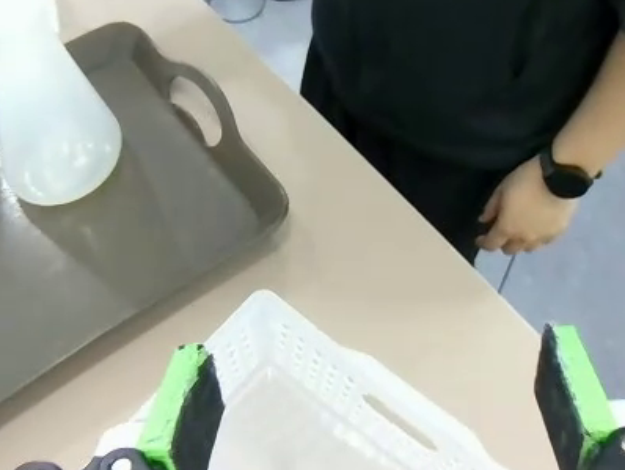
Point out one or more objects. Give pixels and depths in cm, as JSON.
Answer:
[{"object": "upright flask", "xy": [46, 118], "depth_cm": 36.5}]

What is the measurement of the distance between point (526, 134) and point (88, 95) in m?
0.38

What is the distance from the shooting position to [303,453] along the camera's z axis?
0.34 metres

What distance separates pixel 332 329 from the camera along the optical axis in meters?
0.39

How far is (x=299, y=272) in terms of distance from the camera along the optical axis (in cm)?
41.2

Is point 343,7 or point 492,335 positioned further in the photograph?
point 343,7

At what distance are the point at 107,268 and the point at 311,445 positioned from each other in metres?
0.19

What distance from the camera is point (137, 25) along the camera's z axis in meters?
0.55

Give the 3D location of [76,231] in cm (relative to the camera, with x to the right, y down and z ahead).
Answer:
(-18.4, -0.1, 41.6)

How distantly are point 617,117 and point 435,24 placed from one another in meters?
0.17

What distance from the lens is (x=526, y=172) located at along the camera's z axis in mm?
530

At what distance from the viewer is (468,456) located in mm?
276

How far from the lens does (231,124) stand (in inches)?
17.38

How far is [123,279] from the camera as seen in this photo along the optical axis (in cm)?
39.8

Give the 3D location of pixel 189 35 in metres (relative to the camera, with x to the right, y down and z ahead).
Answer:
(-0.128, -0.200, 0.545)

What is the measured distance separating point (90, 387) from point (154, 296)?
0.08 meters

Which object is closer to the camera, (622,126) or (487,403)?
(487,403)

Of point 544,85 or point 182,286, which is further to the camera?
point 544,85
